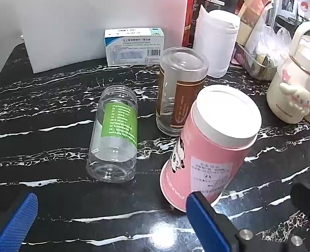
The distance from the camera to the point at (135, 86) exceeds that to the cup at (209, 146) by 22 centimeters.
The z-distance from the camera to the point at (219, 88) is 17 centimeters.
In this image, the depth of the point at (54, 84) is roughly 37 centimeters.
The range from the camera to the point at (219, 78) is 42 centimeters.
